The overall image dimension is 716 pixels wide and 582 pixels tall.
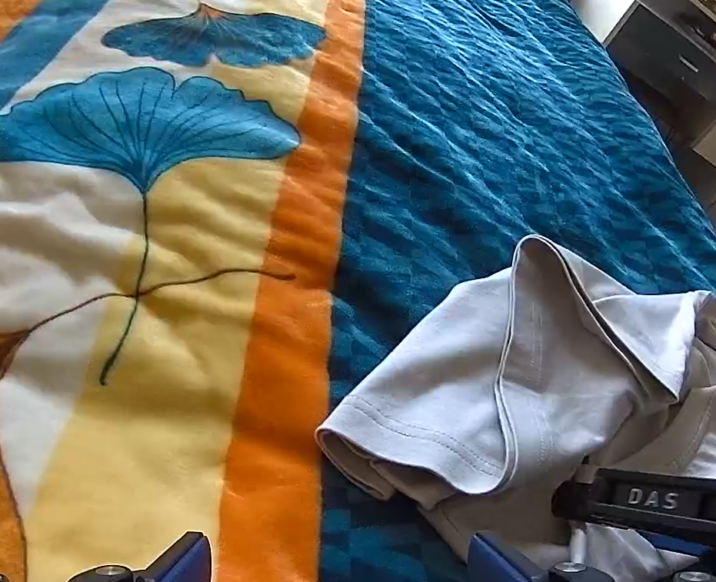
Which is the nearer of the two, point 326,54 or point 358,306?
point 358,306

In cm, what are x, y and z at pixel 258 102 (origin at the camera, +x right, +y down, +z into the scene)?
(-7.4, -14.6, 41.8)

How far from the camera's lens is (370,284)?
0.340 m

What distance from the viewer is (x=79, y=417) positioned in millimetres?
231

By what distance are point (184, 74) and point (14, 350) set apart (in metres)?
0.264

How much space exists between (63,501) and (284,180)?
0.806 feet

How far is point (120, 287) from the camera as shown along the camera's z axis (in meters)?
0.285

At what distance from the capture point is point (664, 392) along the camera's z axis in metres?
0.303

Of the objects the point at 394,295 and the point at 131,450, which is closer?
the point at 131,450

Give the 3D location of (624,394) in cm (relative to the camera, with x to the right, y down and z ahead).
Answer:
(15.6, 5.5, 30.5)

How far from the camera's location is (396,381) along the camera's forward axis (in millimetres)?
281

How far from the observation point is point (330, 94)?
461mm

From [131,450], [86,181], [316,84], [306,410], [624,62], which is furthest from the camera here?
[624,62]

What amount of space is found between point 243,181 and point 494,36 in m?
0.557

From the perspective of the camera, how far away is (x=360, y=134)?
0.433 m

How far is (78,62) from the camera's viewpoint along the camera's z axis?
15.31 inches

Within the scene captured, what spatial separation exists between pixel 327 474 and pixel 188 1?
473 mm

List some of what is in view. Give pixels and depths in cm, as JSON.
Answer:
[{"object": "crumpled light grey T-shirt", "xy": [542, 396], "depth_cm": 29.8}, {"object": "bedspread", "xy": [457, 119], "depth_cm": 51.8}]
